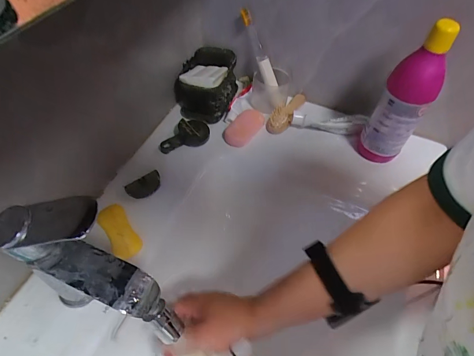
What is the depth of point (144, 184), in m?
0.513
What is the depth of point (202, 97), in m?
0.601
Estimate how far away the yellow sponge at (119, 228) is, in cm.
46.5
